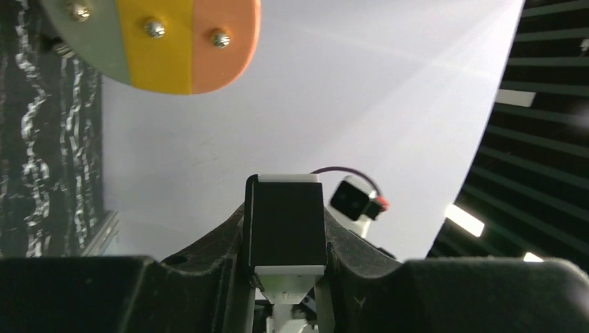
the camera and the spot at pixel 300,34 less than 30 cm apart?
Answer: No.
Checking: how far is the spot at pixel 480,256 from my camera right now?
Answer: 228.6 cm.
Depth of the spot at pixel 53,160 from the viewer?
Answer: 41.9 cm.
I'm trying to tell which is farther from the camera, the spot at pixel 330,318 or the spot at pixel 194,211.
Answer: The spot at pixel 194,211.
Depth estimate for the spot at pixel 559,117, please.
Answer: 175.8 cm.
